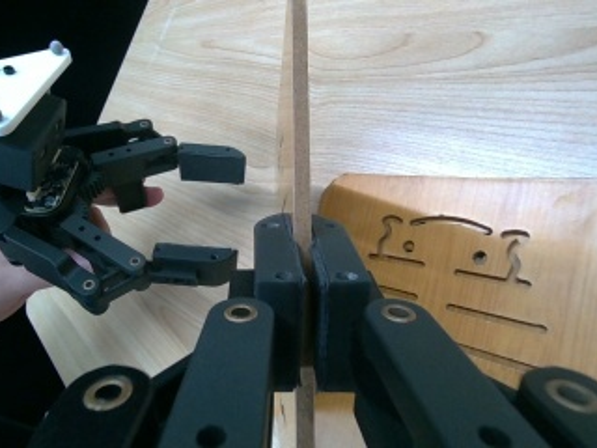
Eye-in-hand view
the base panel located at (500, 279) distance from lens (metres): 0.17
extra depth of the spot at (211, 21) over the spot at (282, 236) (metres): 0.28
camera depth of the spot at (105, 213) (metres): 0.41
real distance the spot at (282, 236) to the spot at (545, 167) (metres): 0.13
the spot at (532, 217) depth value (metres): 0.17
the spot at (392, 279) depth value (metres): 0.19
